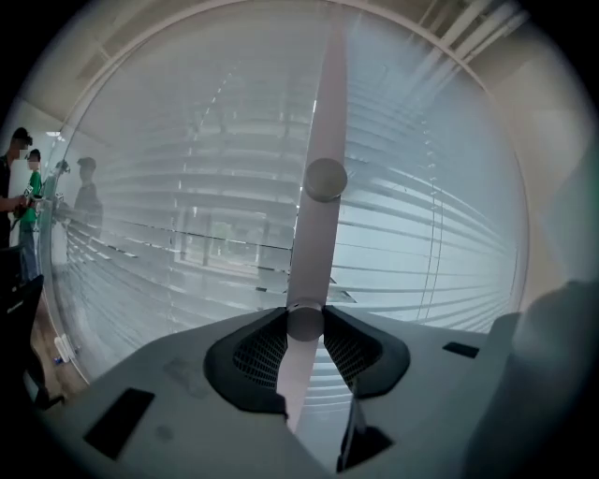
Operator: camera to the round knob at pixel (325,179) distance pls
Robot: 9 centimeters
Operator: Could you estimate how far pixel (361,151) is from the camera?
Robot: 16 centimeters
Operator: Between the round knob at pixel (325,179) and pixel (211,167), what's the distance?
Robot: 14 centimeters
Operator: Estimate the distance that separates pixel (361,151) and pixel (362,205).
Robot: 7 centimeters
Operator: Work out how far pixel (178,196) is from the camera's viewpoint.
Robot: 14 centimeters
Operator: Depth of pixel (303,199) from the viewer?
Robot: 11 centimeters
